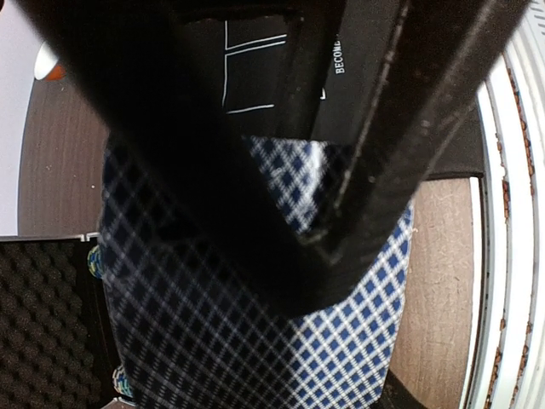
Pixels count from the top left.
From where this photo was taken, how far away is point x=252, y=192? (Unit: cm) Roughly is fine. Roughly 4 centimetres.
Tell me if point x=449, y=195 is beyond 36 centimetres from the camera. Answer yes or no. no
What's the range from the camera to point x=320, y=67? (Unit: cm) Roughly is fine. Roughly 7 centimetres.
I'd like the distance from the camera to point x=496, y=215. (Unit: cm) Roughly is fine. I'd say 19 centimetres.
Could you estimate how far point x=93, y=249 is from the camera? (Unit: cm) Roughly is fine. 26 centimetres.
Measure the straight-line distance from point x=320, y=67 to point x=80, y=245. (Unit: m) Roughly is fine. 0.31 metres or so.
